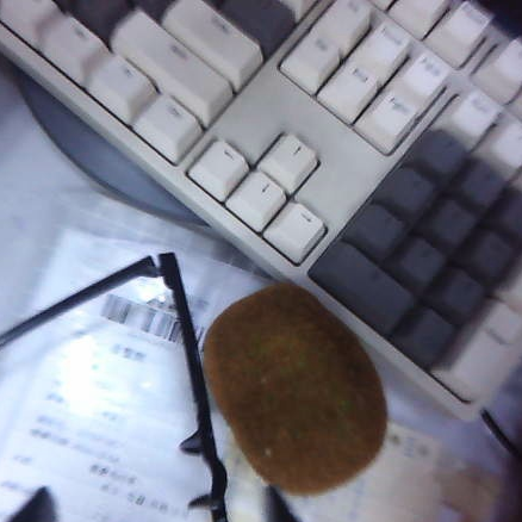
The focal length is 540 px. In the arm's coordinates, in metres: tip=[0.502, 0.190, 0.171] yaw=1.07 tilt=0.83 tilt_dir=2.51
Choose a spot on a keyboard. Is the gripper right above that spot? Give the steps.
Keyboard: pixel (360, 143)
Spot straight below the gripper: (147, 460)
Error right in the picture ≈ 0.077 m
Error up in the picture ≈ 0.121 m
Picture right, in the arm's axes = (cos(yaw), sin(yaw)) = (cos(1.07), sin(1.07)) = (0.480, 0.877)
Picture up, in the arm's axes = (-sin(yaw), cos(yaw)) = (-0.877, 0.480)
Move = error right × picture right + error up × picture up = 0.077 × (0.480, 0.877) + 0.121 × (-0.877, 0.480) = (-0.069, 0.126) m
Target = tip + move = (0.502, 0.190) + (-0.069, 0.126) = (0.433, 0.316) m
Distance to move = √((-0.069)² + 0.126²) = 0.144 m
Lined up (within 0.02 m)? 0.144 ≥ 0.02, so no
